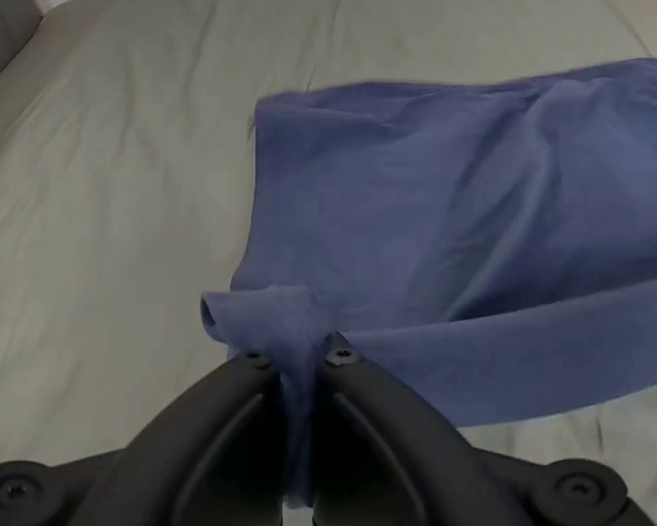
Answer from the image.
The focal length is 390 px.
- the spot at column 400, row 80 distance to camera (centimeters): 38.3
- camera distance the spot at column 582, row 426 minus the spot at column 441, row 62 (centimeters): -17.7
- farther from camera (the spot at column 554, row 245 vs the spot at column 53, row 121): spot at column 53, row 121
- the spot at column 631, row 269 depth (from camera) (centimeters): 23.5
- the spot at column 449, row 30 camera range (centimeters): 43.1
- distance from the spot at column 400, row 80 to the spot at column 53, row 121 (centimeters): 43.1
